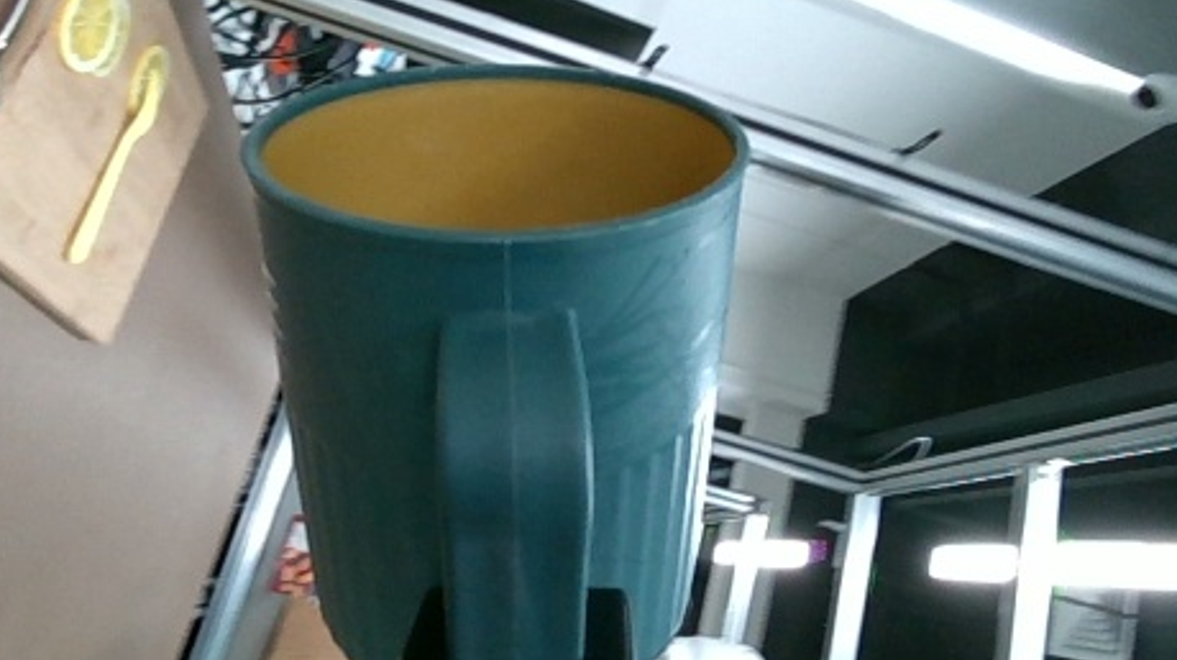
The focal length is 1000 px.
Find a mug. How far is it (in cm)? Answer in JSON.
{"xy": [495, 239], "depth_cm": 12.4}
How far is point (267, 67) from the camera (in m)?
1.099
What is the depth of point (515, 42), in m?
0.759
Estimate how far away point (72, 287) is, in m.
0.735
